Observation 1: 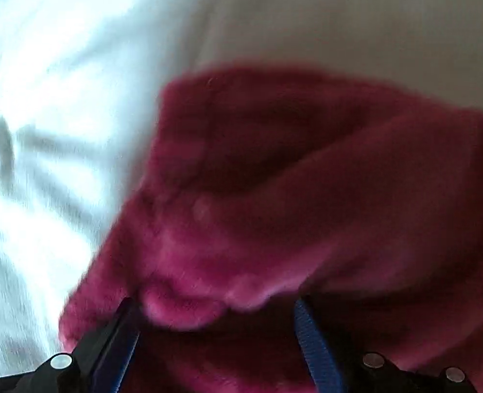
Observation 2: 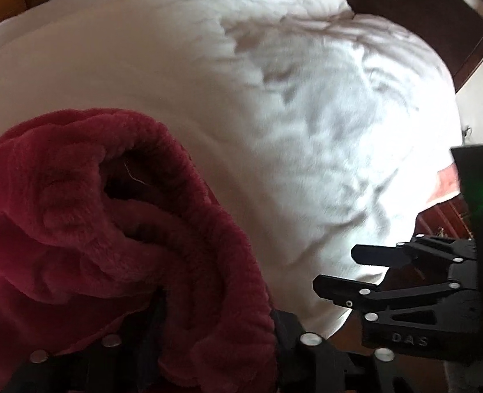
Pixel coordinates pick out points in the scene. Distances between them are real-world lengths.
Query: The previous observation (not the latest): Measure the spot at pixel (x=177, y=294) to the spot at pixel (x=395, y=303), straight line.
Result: ~9.2 cm.
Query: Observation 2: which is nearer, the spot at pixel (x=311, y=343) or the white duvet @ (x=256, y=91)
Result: The spot at pixel (x=311, y=343).
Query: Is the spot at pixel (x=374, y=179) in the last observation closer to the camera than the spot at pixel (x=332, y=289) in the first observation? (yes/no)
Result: No.
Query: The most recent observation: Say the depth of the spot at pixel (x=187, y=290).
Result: ~9.4 cm.
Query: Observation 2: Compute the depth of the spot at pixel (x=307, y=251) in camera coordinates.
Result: ~28.5 cm.
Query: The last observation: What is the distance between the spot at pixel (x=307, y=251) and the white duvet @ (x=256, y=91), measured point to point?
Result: ~23.1 cm.
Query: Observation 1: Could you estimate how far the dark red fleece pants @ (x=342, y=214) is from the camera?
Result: ~10.8 cm.
